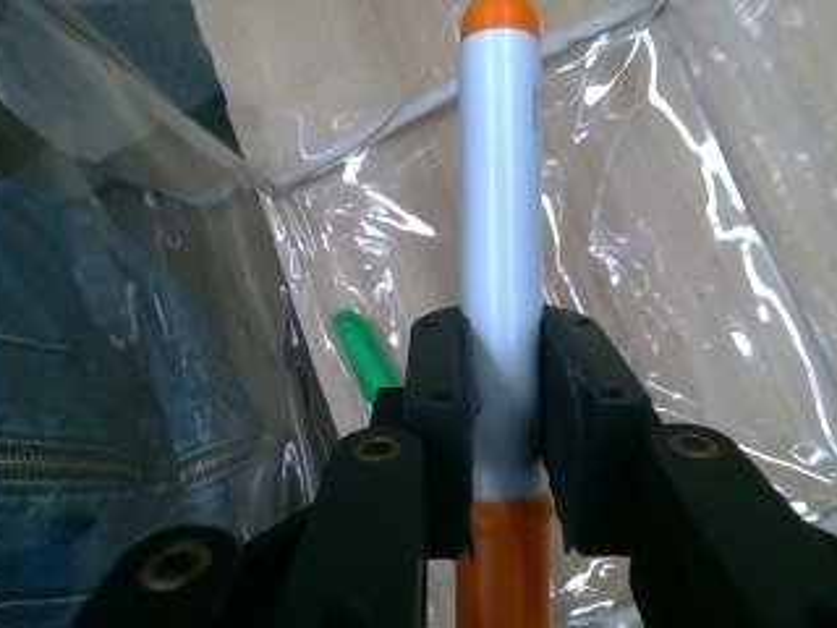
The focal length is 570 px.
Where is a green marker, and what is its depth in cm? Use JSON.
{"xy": [370, 362], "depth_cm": 24.7}
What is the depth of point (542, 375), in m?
0.109
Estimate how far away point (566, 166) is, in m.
0.258
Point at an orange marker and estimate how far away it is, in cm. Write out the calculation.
Location: (500, 576)
Opposite edges: (466, 314), (540, 314)
Size in the image = 540 - 466 = 74 px
Real size ≈ 1.4 cm
Depth = focal length × real size / size in the image = 570 × 1.4 / 74 = 10.8 cm
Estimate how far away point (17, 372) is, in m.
0.228
